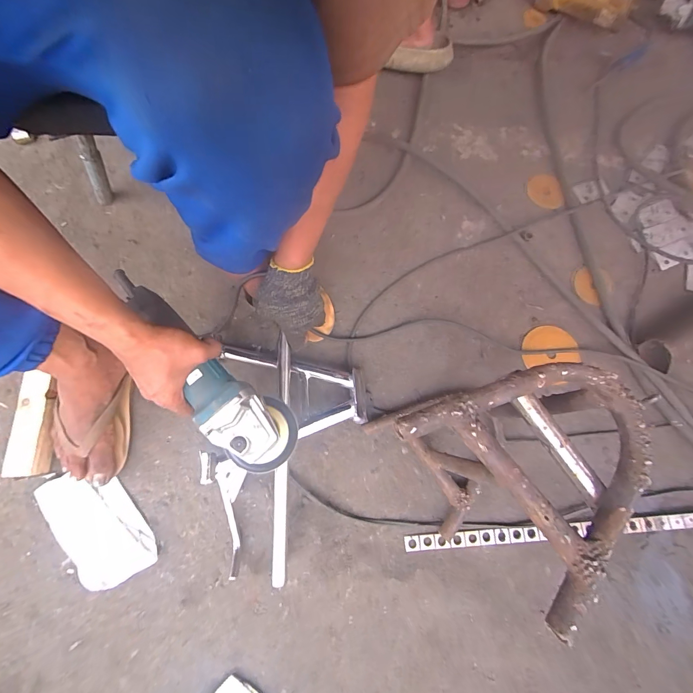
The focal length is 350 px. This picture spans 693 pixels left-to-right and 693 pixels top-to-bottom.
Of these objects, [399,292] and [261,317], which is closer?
[261,317]

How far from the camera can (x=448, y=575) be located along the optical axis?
49.6cm

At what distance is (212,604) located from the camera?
0.476 meters

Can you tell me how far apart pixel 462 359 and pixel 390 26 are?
1.460ft

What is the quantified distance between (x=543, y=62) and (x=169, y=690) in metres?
1.288

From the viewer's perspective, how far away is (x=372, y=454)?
541 mm

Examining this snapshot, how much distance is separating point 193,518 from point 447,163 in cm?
74.4

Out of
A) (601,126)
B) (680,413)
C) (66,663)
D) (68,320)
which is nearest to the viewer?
(68,320)

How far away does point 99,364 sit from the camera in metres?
0.468

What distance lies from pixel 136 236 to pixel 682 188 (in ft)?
3.060

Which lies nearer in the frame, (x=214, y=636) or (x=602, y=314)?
(x=214, y=636)

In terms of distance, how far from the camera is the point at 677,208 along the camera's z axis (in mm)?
611

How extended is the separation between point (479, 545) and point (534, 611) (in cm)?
10.9

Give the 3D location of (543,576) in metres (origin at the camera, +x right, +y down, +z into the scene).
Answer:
(0.283, 0.330, 0.498)

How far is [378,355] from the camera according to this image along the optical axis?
0.578m

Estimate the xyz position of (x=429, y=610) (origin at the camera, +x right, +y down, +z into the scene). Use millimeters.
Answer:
(116, 371, 488)

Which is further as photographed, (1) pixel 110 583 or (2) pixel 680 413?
(2) pixel 680 413

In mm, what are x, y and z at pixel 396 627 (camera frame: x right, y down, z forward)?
(70, 391, 484)

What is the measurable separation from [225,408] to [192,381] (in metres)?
0.053

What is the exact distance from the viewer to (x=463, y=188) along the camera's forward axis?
0.647 meters

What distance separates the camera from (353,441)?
1.789 ft

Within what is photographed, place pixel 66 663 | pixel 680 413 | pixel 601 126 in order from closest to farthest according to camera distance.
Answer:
pixel 66 663 < pixel 680 413 < pixel 601 126

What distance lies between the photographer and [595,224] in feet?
2.084
